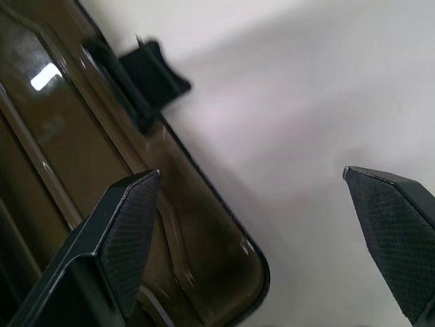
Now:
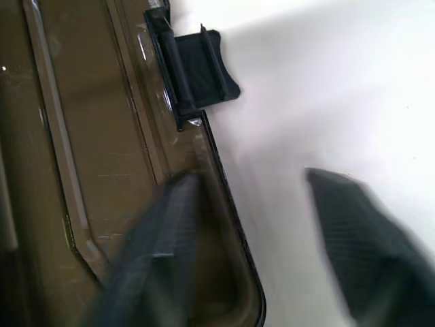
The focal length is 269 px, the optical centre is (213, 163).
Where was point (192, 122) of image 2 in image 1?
moved
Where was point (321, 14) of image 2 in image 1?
[313, 23]
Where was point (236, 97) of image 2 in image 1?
moved
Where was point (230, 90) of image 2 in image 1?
moved
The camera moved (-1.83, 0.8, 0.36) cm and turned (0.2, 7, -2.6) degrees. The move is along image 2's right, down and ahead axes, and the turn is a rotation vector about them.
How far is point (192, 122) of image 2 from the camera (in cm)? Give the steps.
In image 1: it moved, so can't triangulate
Depth ≈ 10.7 cm
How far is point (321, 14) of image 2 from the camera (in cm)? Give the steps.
In image 1: (313, 23)
Lens distortion: small
Without the rotation = (313, 23) rotated by (-0.2, -7, 2.6) degrees = (283, 33)
Disparity in x = 283 − 321 = -38 px
Pixels from centre = 283 − 213 = 70 px
Depth = (focal length × move right − pixels from centre × move ahead) ÷ disparity = (269 × (-1.83) − 70 × 0.36) ÷ (-38) = (-492.27 − 25.2) ÷ (-38) = -517.47 ÷ (-38) = 13.6 cm
